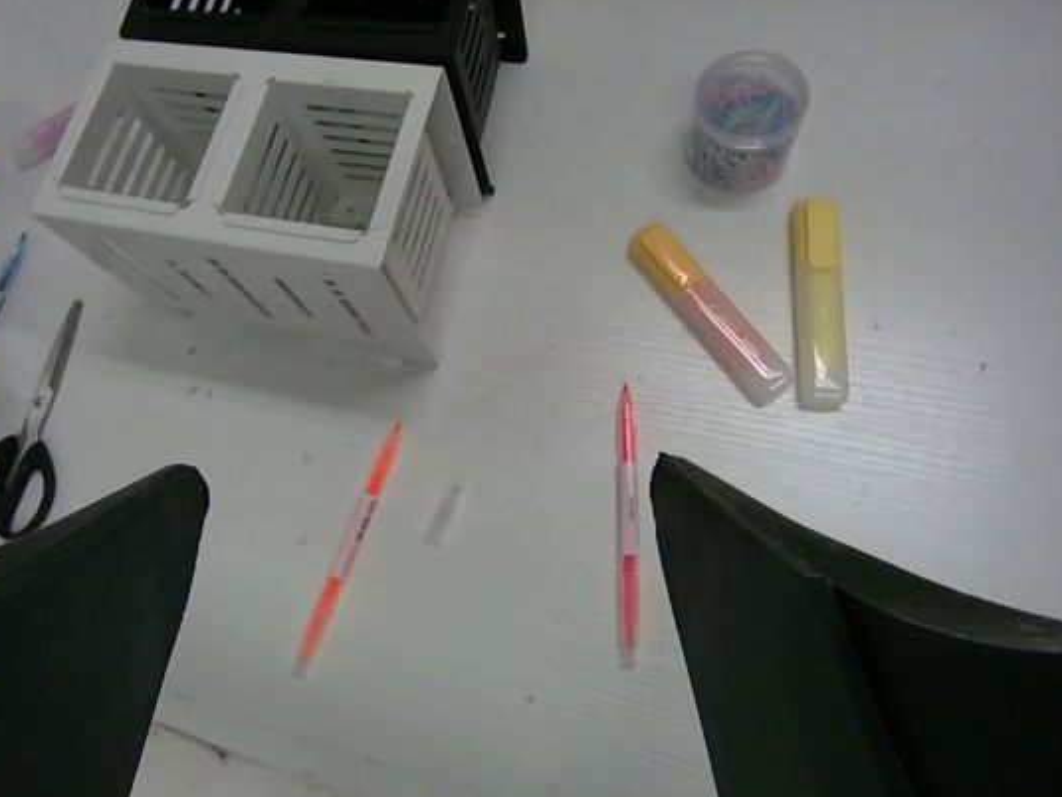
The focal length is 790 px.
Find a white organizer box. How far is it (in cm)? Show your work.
Location: (254, 187)
Edge pixels: (63, 139), (451, 220)
Apparent span = √((451 - 63)² + (220 - 139)²) = 396 px
Real span ≈ 20.5 cm
Depth = focal length × real span / apparent span = 790 × 20.5 / 396 = 40.9 cm
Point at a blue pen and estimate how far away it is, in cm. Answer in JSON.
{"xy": [10, 266], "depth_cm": 53.6}
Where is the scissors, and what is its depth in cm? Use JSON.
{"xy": [20, 458], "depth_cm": 48.5}
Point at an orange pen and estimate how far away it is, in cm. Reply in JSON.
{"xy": [367, 504], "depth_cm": 43.5}
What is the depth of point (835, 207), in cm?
42.7
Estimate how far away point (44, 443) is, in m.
0.49
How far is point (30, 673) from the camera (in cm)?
8.9
